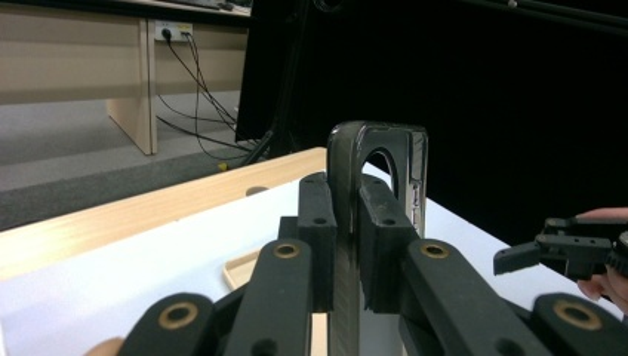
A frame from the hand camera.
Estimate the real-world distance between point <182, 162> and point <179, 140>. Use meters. 0.244 meters.
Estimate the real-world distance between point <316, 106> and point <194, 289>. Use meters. 1.190 meters.
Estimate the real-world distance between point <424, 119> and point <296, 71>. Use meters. 0.597 meters.
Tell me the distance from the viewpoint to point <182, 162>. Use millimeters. 1704 millimeters.
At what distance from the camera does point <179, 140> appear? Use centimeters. 188.2 centimeters.
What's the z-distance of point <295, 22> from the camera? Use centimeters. 131.8 centimeters.
